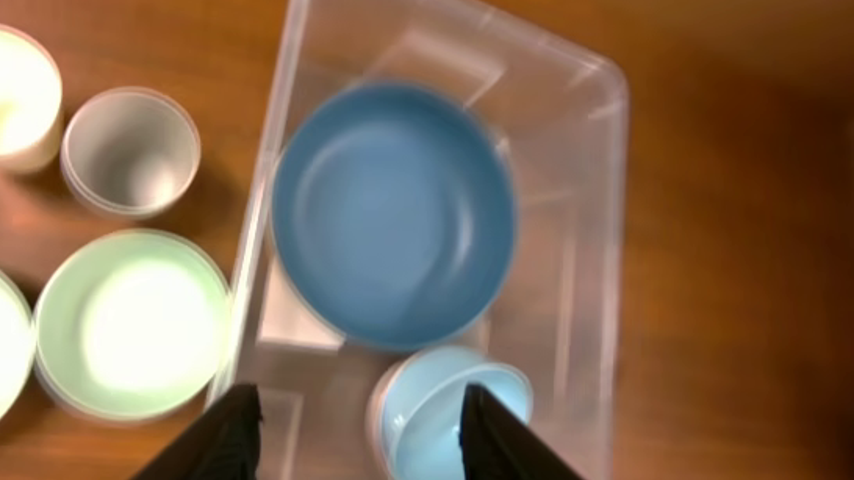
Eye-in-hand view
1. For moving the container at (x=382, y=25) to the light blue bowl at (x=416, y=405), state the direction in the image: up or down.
down
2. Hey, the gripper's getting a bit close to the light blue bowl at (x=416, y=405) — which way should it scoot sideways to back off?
left
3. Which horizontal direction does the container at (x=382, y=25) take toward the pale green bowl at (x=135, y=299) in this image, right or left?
left
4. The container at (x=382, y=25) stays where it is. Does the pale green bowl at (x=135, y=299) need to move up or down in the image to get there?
up
